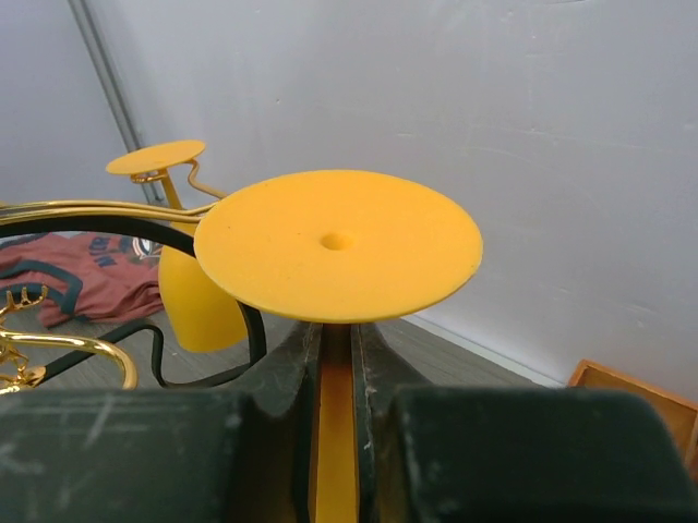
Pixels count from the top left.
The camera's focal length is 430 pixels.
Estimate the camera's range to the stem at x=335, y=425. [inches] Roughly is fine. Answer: 4 in
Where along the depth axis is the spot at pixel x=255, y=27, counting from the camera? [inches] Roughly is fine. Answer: 20 in
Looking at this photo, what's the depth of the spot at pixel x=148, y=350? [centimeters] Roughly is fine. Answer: 53 cm
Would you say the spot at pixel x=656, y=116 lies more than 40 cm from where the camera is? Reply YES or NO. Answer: NO
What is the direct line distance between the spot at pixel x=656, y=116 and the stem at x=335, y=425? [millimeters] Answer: 306 mm
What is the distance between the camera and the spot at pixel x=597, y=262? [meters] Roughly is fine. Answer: 0.35 m
